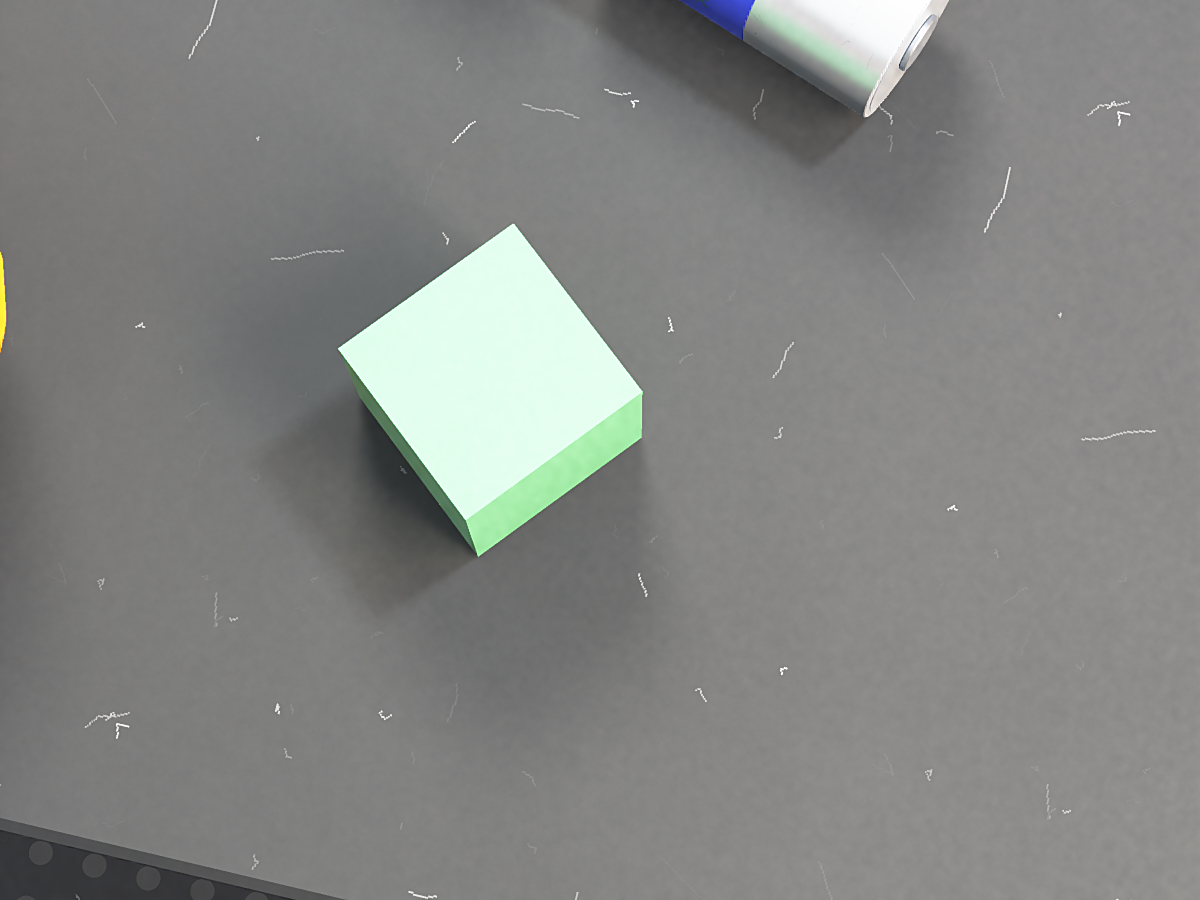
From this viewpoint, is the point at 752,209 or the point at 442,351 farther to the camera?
the point at 752,209

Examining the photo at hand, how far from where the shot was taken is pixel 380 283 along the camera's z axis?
19.49 inches

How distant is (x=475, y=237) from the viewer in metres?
0.497

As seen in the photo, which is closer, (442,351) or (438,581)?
(442,351)

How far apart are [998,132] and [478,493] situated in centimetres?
12.6

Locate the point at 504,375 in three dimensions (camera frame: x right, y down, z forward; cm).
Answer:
(-1.6, -1.3, 45.3)

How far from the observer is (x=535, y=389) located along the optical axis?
1.485 ft

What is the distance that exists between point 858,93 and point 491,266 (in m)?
0.076

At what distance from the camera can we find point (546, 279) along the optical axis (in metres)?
0.457

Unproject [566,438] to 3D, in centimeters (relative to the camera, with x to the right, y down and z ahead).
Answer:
(-0.6, -0.2, 45.1)

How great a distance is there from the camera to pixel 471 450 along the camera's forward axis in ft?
1.479

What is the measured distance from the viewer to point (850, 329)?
0.492 meters

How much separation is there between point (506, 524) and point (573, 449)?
0.085 feet

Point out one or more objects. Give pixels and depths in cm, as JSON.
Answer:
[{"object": "cube", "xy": [495, 389], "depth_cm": 45.3}]

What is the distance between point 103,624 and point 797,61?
0.161m

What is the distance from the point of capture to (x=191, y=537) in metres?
0.486

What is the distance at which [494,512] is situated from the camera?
459 mm
